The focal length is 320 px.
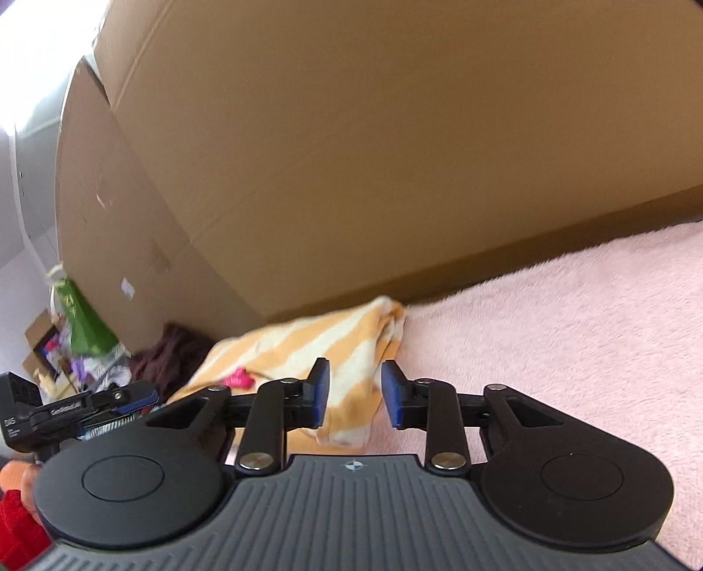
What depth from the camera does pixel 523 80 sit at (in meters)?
0.169

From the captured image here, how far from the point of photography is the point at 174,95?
0.262 metres

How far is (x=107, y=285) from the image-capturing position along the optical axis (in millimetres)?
671

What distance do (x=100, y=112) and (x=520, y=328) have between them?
569 mm

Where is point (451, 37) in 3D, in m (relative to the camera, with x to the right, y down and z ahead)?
(0.068, -0.170, 0.169)

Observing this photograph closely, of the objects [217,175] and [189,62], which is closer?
[189,62]

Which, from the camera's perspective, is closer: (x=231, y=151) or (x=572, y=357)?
(x=572, y=357)

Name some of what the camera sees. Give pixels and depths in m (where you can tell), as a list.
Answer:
- orange-and-cream striped knitted garment (325, 347)
- pink fleece blanket (571, 325): 0.166 m

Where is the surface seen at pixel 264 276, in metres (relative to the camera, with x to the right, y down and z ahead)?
(-0.105, -0.011, 0.383)

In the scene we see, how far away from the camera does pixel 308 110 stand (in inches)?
9.50

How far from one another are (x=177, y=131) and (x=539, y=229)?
371 millimetres

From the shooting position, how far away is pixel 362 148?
25.1 cm

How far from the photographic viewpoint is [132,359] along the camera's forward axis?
0.604 m

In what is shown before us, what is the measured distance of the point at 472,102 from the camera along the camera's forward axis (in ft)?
0.644

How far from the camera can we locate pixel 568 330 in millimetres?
165

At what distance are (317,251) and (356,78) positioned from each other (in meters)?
0.175

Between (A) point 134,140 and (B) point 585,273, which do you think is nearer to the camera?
(B) point 585,273

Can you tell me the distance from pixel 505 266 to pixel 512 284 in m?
0.040
